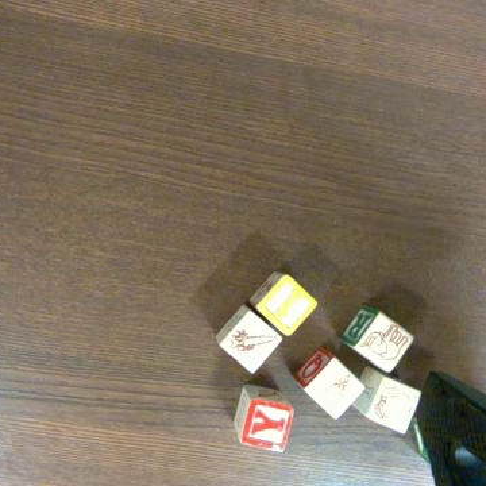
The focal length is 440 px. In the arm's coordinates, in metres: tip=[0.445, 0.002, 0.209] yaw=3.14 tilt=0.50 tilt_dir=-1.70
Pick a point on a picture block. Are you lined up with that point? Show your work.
Picture block: pixel (282, 303)
Spot straight below the gripper: (186, 304)
Error right in the image: about 0.062 m
Error up in the image: about 0.004 m
Image right, in the arm's axes = (cos(yaw), sin(yaw)) = (cos(3.14), sin(3.14)) = (-1.000, 0.002)
Image up, in the arm's axes = (-sin(yaw), cos(yaw)) = (-0.002, -1.000)
Move = error right * image right + error up * image up = 0.062 * (-1.000, 0.002) + 0.004 * (-0.002, -1.000) = (-0.062, -0.004) m
Target = tip + move = (0.445, 0.002) + (-0.062, -0.004) = (0.383, -0.002) m
Length of the move = sqrt((-0.062)^2 + (-0.004)^2) = 0.062 m
Lined up (within 0.02 m)? 0.062 >= 0.02, so no
